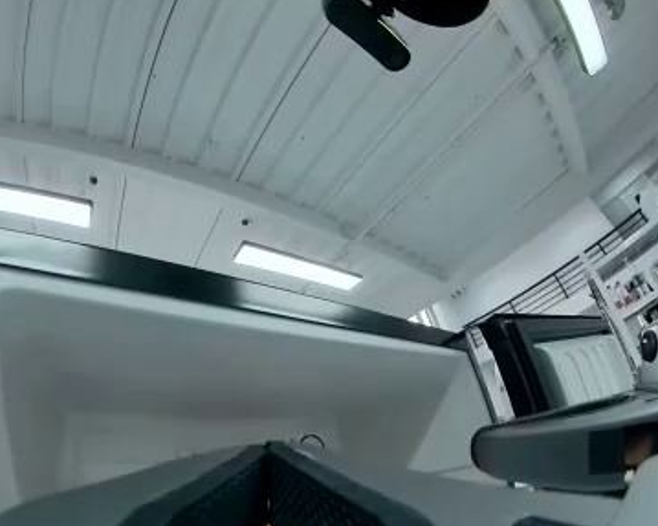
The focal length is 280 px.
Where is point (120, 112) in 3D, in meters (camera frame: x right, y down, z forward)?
(-1.122, -0.928, 1.240)

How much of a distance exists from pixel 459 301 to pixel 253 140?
8.327 metres

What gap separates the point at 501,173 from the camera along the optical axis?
2.420 m

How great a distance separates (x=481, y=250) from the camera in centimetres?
315.5

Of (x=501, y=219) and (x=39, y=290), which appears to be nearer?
(x=39, y=290)

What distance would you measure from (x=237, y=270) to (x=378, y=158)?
1.583 m

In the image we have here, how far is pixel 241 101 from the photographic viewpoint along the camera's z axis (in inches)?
58.17

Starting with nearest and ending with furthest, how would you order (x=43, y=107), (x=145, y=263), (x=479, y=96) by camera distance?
(x=145, y=263), (x=43, y=107), (x=479, y=96)

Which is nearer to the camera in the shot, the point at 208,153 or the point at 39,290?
the point at 39,290

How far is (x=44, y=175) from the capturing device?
1242 millimetres

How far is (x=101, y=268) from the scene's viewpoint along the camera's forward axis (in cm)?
9.4

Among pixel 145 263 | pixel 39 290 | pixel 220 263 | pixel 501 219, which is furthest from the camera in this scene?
pixel 501 219

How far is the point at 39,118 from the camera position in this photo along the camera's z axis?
100.9cm

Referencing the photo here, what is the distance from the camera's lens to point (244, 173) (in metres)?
1.831

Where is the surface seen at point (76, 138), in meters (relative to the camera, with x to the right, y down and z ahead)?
(-1.397, -0.814, 1.162)

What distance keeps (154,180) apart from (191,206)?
0.454 meters

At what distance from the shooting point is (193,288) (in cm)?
12.0

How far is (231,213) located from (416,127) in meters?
1.474

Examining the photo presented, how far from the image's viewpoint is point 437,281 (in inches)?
131.36

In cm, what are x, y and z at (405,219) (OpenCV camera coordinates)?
(70.5, -40.6, 260.6)

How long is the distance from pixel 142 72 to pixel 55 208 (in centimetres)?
90.5

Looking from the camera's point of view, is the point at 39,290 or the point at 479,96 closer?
the point at 39,290

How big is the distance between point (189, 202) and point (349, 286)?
1531mm
